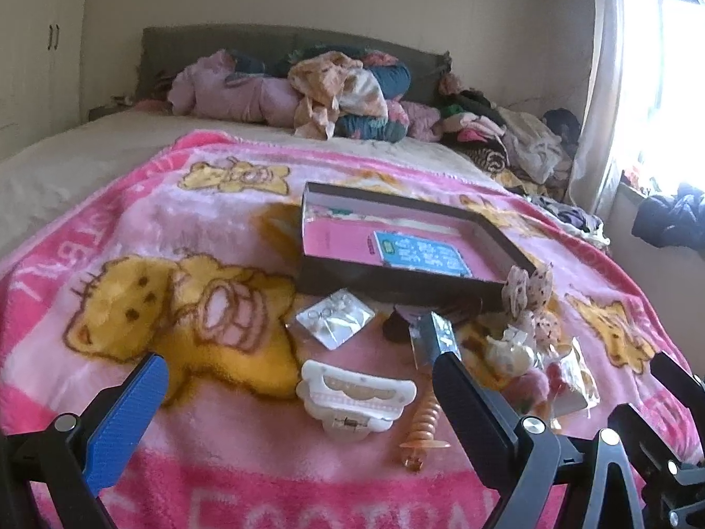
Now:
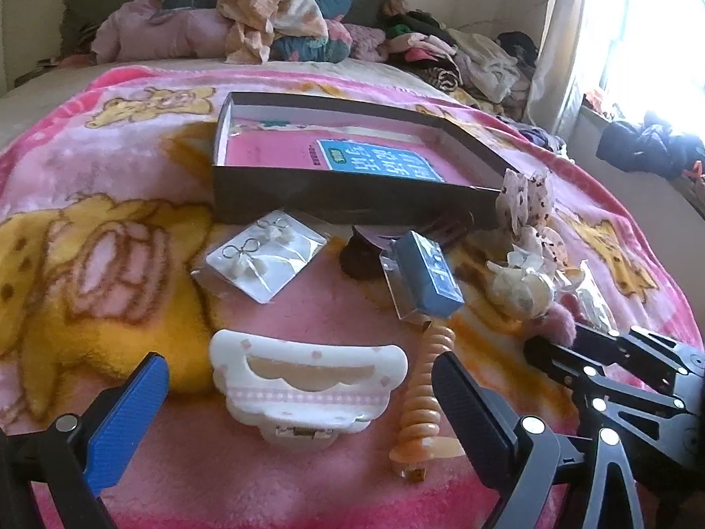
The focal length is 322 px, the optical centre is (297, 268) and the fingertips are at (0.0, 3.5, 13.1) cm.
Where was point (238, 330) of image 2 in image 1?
[319, 361]
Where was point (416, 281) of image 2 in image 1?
[429, 346]
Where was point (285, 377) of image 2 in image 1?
[344, 390]
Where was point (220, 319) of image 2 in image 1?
[302, 356]
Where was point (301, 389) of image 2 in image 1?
[352, 397]
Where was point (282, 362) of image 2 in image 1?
[342, 381]
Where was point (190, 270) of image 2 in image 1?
[283, 323]
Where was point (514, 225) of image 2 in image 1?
[513, 309]
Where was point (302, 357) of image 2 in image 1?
[354, 380]
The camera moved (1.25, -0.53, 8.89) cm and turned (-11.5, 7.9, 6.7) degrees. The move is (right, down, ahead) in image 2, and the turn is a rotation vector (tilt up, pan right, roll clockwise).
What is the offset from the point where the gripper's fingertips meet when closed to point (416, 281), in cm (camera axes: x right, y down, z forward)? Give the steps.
In image 1: (429, 346)
Lens distortion: too large to triangulate
Depth: about 14.6 cm
Right of the camera: about 5.7 cm
Down from the camera: about 0.6 cm
From the fingertips = (right, down, depth) - fingertips = (5.7, 0.6, 14.6) - (0.0, 3.5, 13.1) = (5.7, -2.9, 1.5) cm
Would closing now pinch that exact spot? no
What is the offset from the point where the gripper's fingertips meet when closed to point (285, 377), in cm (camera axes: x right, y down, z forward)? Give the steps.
In image 1: (344, 390)
Lens distortion: too large to triangulate
Depth: about 11.2 cm
Right of the camera: about -0.4 cm
Down from the camera: about 4.0 cm
From the fingertips = (right, down, depth) - fingertips = (-0.4, 4.0, 11.2) - (0.0, 3.5, 13.1) = (-0.4, 0.5, -1.9) cm
Would closing now pinch that exact spot? yes
